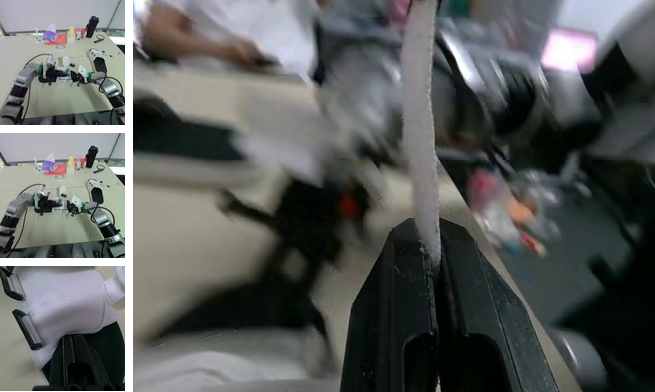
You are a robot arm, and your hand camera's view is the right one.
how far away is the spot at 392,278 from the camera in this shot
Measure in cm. 6.5 centimeters
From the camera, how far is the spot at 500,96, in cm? 25.0 centimeters
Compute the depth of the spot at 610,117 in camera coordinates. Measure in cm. 28.0 centimeters
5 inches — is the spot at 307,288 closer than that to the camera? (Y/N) N
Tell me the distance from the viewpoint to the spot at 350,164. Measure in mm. 190 millimeters
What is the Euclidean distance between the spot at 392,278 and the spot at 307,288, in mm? 151 millimeters
